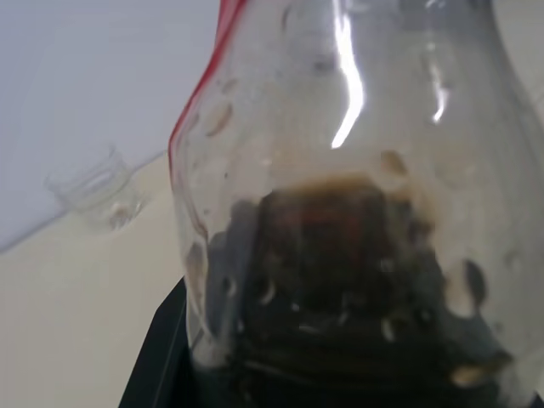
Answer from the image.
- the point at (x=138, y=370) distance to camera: 2.4 in
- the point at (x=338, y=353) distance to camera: 2.4 in
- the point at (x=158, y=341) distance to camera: 2.6 in
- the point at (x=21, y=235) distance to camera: 17.6 in
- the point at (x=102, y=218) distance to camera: 16.3 in
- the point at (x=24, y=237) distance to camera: 17.4 in
